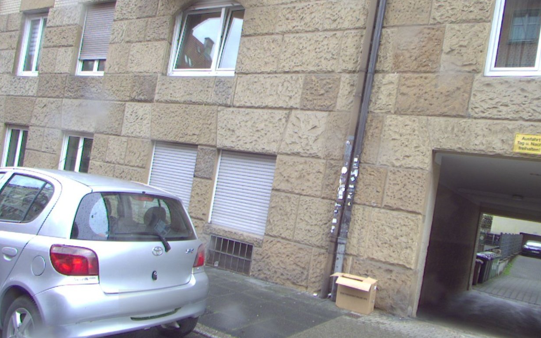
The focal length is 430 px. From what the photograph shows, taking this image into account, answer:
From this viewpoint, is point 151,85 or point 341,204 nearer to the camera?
point 341,204

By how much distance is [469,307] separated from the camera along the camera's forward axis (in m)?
10.2

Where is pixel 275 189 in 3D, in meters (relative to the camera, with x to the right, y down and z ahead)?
(0.10, 0.35, 7.50)

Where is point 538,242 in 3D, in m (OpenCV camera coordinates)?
(21.07, 5.56, 32.33)

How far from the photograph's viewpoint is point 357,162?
21.6 ft

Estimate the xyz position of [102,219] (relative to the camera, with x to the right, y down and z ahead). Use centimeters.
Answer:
(-139, 41, 368)

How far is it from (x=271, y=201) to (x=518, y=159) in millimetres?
3868

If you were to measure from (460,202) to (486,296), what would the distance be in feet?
13.6

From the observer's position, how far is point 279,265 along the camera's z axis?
23.8 feet

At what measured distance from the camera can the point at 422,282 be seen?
6454 mm

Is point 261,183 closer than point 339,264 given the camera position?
No

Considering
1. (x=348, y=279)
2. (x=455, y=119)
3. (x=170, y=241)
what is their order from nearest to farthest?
(x=170, y=241) → (x=455, y=119) → (x=348, y=279)

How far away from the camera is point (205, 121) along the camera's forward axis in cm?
866

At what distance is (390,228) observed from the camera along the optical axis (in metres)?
6.25

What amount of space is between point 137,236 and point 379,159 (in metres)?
4.08

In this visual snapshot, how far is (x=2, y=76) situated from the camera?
13545 mm

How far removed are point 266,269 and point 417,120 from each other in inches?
135

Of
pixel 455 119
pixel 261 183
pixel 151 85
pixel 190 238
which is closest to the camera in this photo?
pixel 190 238

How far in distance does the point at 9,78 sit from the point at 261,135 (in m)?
9.35

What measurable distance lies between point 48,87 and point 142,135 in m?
4.09

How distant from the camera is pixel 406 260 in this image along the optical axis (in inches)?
237

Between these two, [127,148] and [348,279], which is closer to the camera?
[348,279]

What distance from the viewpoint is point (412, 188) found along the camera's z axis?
6.17 metres
